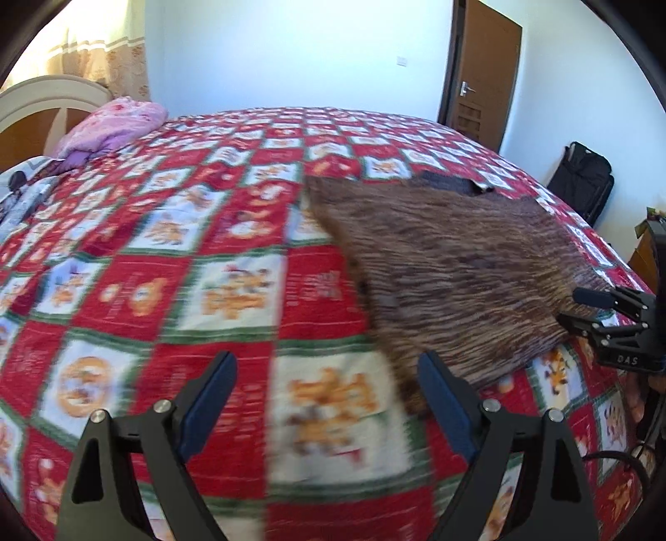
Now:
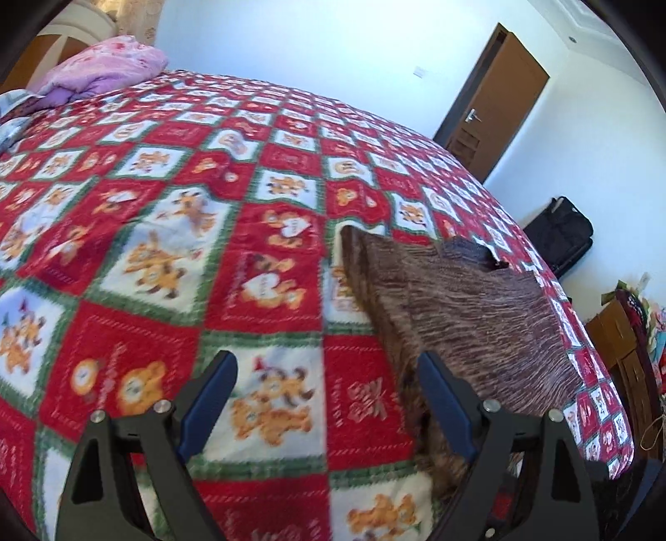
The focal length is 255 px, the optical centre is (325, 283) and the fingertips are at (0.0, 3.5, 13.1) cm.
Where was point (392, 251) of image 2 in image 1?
[345, 184]
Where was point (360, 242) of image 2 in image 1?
[316, 183]
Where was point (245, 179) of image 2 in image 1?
[238, 175]
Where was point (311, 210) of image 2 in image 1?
[289, 181]
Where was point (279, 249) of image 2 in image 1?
[257, 205]
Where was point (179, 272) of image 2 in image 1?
[184, 230]
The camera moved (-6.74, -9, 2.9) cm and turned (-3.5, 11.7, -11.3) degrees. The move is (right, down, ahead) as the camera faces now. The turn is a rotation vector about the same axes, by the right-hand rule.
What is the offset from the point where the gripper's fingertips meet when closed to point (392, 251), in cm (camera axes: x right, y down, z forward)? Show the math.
In image 1: (345, 184)
Lens distortion: small
Without the rotation = (345, 184) rotated by (3.5, -11.7, 11.3) degrees = (314, 167)
Parallax in y = 167 − 251 = -84 px
Pixels from centre = 167 − 283 = -116 px
Depth = (focal length × move down − pixels from centre × move ahead) ÷ parallax = (255 × (-9) − (-116) × 2.9) ÷ (-84) = (-2295 − (-336.4)) ÷ (-84) = -1958.6 ÷ (-84) = 23.3 cm
Right of the camera ≈ 6.3 cm
Down from the camera ≈ -3.0 cm
Offset = (right, down, depth) − fingertips = (6.3, -3.0, 23.3) − (0.0, 3.5, 13.1) = (6.3, -6.5, 10.2) cm
Would the fingertips close on that exact spot? no
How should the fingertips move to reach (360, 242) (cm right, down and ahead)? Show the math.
In image 1: (316, 183)
Lens distortion: too large to triangulate
Depth by eye ≈ 22.3 cm
Right of the camera = (x − centre x) × depth ÷ focal length = (360 − 325) × 22.3 ÷ 255 = 3.1 cm
Down from the camera = (y − centre y) × depth ÷ focal length = (242 − 283) × 22.3 ÷ 255 = -3.6 cm
Offset = (right, down, depth) − fingertips = (3.1, -3.6, 22.3) − (0.0, 3.5, 13.1) = (3.1, -7.1, 9.2) cm
Would the fingertips close on that exact spot? no
